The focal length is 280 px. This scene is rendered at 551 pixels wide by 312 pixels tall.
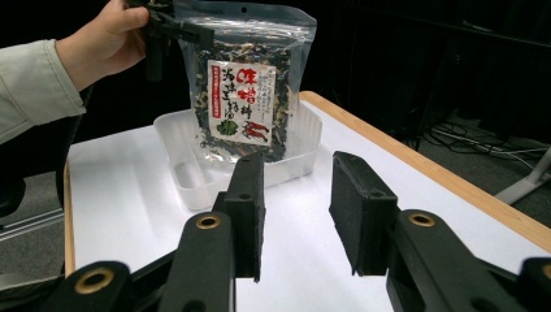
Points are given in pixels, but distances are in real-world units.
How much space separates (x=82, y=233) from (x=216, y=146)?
21.2 centimetres

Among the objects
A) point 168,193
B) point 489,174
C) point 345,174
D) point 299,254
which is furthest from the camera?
point 489,174

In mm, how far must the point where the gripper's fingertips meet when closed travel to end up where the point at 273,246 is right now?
264

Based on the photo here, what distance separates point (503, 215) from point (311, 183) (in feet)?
0.939

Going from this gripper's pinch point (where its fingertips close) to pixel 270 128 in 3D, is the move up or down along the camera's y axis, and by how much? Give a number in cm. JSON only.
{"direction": "up", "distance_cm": 4.7}

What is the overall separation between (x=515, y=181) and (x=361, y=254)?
6.188 feet

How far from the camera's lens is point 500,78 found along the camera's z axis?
1.726 metres

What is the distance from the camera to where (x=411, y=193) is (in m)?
0.433

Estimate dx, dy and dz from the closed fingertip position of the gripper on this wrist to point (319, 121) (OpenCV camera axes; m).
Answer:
(0.059, -0.059, 0.326)

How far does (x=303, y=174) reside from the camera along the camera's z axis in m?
0.458

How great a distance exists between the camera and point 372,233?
0.252ft

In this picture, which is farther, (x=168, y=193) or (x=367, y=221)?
(x=168, y=193)

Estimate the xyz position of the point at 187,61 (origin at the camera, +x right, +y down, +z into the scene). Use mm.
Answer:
(-122, -131, 393)

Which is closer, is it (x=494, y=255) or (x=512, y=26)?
(x=494, y=255)

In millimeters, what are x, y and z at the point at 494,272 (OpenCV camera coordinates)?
(50, 26, 63)

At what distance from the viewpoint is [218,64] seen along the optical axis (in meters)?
0.383

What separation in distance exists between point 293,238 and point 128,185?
269 mm

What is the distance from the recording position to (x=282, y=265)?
332 mm

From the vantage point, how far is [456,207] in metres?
0.410

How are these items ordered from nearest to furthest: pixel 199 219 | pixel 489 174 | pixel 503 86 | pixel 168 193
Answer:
pixel 199 219, pixel 168 193, pixel 489 174, pixel 503 86

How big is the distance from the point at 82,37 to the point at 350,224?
425 millimetres

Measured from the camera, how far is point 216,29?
1.223 feet

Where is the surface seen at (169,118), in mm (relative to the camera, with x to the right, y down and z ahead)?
(-160, -56, 430)

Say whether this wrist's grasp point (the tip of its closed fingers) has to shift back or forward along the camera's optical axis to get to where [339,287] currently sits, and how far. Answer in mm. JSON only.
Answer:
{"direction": "forward", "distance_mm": 199}

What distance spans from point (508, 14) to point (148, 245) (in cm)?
210.5

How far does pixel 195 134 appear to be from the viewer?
1.489 ft

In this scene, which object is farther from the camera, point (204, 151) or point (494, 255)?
point (204, 151)
